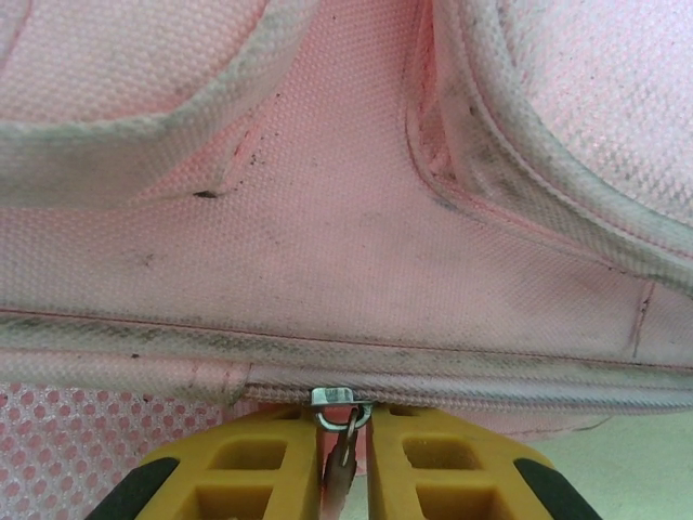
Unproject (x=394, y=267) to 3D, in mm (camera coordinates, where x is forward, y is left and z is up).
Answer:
(99, -11, -2)

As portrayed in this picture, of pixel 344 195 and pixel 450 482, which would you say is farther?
pixel 344 195

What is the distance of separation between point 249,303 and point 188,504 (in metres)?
0.044

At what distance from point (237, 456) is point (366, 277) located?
46 millimetres

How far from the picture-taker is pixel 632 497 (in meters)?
0.152

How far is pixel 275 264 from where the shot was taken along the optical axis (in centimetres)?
9.4

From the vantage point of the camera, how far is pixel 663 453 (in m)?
0.160

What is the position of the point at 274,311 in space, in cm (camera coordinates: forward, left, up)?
(9.6, 1.7, -1.2)

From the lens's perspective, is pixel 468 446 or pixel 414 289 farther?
pixel 414 289

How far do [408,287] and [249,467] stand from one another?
51mm

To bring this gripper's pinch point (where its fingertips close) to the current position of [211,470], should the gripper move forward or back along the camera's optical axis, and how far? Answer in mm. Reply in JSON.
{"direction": "back", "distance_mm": 32}

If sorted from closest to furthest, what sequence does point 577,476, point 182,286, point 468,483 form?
point 468,483
point 182,286
point 577,476

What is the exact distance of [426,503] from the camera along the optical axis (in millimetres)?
60

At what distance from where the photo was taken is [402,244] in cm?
9.8

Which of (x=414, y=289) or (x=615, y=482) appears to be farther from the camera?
(x=615, y=482)

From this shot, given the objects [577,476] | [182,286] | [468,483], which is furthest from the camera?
[577,476]

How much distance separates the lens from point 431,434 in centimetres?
7.2

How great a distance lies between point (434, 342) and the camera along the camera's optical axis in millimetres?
101

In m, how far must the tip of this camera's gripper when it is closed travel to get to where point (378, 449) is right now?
0.027

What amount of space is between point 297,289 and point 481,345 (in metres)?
0.046

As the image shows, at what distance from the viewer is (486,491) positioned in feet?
0.194

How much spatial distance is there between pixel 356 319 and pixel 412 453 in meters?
0.035

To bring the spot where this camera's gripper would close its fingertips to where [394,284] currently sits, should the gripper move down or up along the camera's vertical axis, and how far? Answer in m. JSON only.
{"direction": "up", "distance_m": 0.030}

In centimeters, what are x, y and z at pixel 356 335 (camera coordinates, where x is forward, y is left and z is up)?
(10.1, -0.2, -1.8)

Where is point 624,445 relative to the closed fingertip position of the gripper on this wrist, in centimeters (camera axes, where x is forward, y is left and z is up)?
(6.2, -10.2, -3.4)

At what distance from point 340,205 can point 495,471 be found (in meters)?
0.058

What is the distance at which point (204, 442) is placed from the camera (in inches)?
2.73
